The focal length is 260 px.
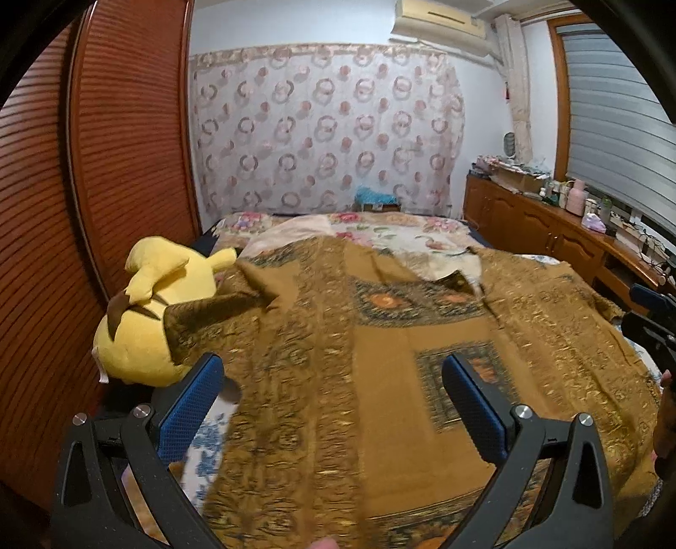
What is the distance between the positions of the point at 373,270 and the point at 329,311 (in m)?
0.118

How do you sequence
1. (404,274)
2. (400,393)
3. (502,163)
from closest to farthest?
(400,393), (404,274), (502,163)

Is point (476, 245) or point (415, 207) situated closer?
point (476, 245)

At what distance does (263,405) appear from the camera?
0.185 meters

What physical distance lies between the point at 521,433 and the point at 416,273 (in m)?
0.342

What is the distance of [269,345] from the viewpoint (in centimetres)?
22.6

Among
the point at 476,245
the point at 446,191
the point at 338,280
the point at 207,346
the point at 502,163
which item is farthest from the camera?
the point at 446,191

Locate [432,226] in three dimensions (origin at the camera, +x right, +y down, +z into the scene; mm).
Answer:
(556, -320, 1343)

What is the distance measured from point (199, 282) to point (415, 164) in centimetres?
187.9

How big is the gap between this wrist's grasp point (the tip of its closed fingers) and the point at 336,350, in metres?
0.114

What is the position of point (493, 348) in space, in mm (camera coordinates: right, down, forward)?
(177, 70, 241)

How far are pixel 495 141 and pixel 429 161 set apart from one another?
28.13 inches

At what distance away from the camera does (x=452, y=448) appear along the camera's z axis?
0.521ft

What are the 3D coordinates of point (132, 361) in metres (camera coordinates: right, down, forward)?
(-0.338, 0.129, 0.335)

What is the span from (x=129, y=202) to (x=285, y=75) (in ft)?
5.111

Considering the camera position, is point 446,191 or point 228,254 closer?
point 228,254

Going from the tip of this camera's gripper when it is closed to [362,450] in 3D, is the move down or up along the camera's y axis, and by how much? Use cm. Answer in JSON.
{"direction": "down", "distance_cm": 8.8}

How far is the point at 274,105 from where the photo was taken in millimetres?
1562

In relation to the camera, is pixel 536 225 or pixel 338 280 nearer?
pixel 338 280

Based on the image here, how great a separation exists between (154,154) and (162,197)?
0.579 ft

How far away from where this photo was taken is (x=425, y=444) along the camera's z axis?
16.5 centimetres

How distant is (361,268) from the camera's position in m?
0.358

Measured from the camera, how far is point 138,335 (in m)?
0.353

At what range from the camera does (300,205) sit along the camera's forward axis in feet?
6.529

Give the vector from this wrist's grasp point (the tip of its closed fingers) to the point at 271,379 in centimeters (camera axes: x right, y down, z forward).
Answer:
(-4.9, 4.2, 7.0)

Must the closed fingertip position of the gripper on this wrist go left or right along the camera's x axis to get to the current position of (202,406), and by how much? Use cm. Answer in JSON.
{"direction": "left", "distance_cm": 4.9}

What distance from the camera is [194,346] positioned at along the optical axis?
242 millimetres
